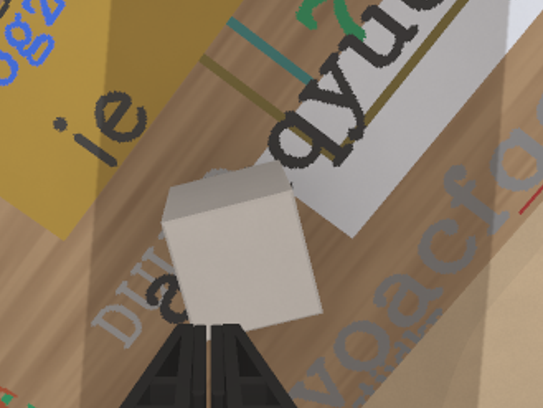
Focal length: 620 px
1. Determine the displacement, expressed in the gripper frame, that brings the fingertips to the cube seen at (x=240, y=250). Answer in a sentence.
Move the gripper 0.8 cm to the right, 0.1 cm up and 4.2 cm forward.
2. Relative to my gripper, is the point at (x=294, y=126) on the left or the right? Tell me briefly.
right
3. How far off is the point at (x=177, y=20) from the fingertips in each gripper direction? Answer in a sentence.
The fingertips need to go 0.9 cm to the left, 5.8 cm up and 7.5 cm forward.
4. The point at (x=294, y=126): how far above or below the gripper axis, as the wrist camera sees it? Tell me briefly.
A correction of 2.7 cm up.
